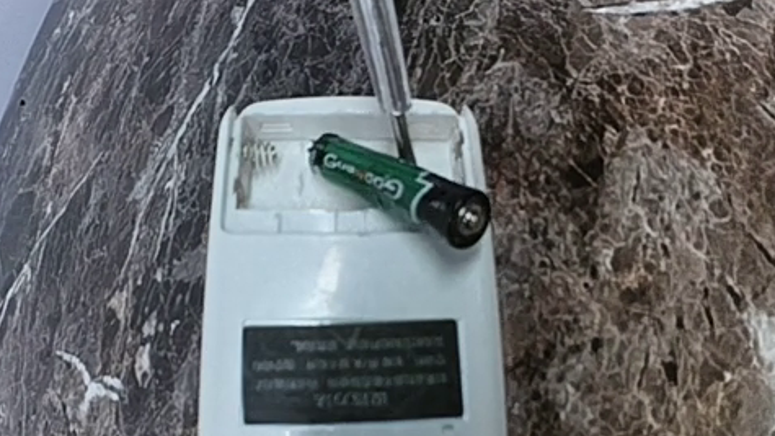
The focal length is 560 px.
Down or up in the picture: which way must the black label go to end up at the battery?
A. down
B. up
B

Does the black label have a width larger than 3.9 centimeters?
A. No
B. Yes
A

